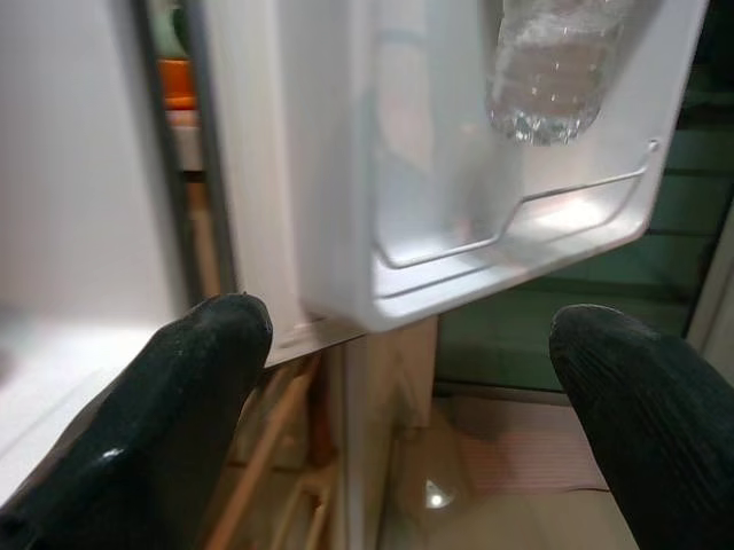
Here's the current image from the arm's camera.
Q1. From this vantage point, how far off is the spot at pixel 49,187?
A1. about 25.3 centimetres

Q2. I need to know if the spot at pixel 212,469 is closer than 10 centimetres to the camera. Yes or no?
A2. yes

Q3. How much distance lies between the spot at pixel 234,39 and the spot at pixel 47,101, point to point?
A3. about 10.3 centimetres

Q4. Next: depth of the spot at pixel 15,110 minus depth of the spot at pixel 607,344.
A4. about 15.8 centimetres

Q5. Which is further into the scene, the spot at pixel 47,101 or the spot at pixel 491,163?
A5. the spot at pixel 491,163

Q6. How far does the spot at pixel 234,39 lie from the point of view of this shot?
A6. about 21.8 centimetres

